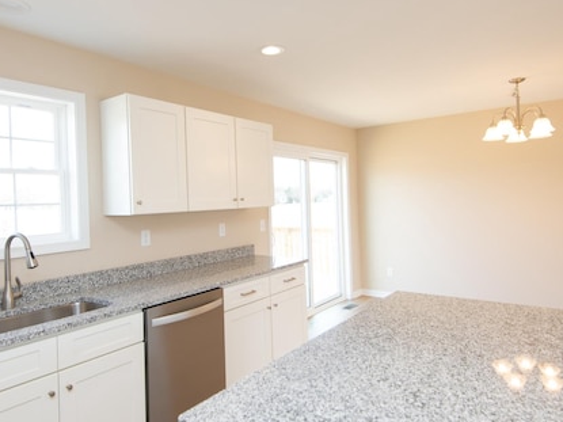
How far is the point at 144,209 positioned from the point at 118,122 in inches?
22.6

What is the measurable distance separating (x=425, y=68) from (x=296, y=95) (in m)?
1.17

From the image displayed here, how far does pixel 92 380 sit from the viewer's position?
1.97 meters

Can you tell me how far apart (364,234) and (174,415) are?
4.14m

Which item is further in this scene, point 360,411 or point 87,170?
point 87,170

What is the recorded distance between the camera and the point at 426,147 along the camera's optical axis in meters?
5.42

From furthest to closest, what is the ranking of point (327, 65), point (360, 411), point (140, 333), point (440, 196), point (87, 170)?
point (440, 196) > point (327, 65) > point (87, 170) > point (140, 333) > point (360, 411)

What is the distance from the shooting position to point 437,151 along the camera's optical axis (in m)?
5.35

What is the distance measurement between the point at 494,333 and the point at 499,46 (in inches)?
83.8

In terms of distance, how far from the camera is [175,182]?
2.82 m

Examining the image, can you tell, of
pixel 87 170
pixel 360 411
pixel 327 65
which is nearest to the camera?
pixel 360 411

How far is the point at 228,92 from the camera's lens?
3.75 meters

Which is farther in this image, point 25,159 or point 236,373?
point 236,373

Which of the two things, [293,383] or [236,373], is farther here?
[236,373]

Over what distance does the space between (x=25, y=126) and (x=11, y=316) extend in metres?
1.12

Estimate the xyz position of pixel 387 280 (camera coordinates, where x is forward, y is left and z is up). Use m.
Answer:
(5.83, -1.44, -0.95)

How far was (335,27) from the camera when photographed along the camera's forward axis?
242 centimetres

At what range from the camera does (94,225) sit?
8.66 feet

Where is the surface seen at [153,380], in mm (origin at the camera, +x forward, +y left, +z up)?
(2244, 698, -920)

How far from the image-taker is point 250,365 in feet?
9.73

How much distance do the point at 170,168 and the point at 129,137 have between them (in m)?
0.36

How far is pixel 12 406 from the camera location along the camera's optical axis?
5.51 ft

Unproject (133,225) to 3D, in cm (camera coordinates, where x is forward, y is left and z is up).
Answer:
(288, 105, -10)
